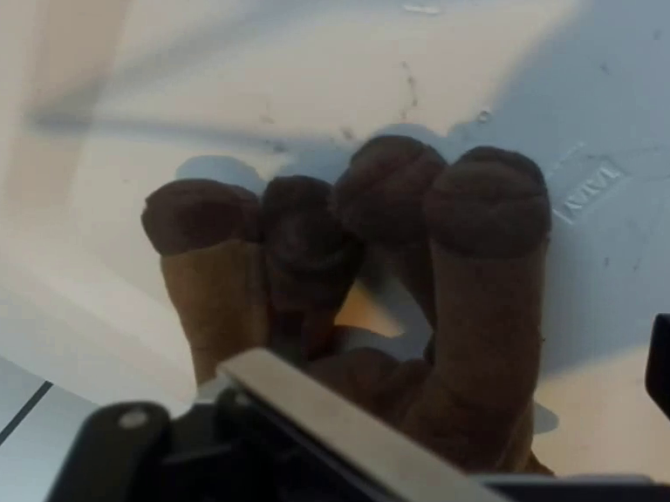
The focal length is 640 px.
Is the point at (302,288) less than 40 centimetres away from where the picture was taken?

Yes

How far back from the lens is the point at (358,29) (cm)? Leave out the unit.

15.7

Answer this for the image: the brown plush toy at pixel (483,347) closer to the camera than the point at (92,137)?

Yes

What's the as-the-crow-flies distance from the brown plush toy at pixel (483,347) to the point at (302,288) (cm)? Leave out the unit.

5.8

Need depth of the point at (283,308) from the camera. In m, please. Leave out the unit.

0.193

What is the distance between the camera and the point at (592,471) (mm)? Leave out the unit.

236

